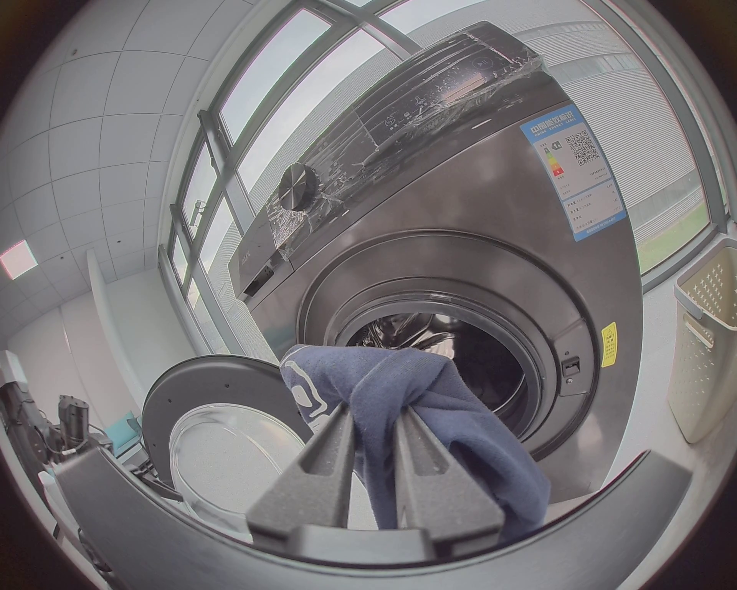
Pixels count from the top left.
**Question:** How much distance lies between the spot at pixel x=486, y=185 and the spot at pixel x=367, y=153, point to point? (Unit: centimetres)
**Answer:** 11.5 centimeters

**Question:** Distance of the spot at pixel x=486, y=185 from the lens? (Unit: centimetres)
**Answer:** 14.3 centimeters

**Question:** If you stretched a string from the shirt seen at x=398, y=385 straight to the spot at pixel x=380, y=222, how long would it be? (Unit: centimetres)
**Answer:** 16.6 centimeters

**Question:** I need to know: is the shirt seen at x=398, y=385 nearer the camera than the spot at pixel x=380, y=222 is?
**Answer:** Yes

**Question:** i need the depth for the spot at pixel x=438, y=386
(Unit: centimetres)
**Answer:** 8.6 centimeters

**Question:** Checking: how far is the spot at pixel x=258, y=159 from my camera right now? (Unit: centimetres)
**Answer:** 121.0 centimeters

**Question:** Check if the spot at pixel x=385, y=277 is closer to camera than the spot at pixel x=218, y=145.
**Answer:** Yes

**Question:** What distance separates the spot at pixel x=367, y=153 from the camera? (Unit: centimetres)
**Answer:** 17.1 centimeters

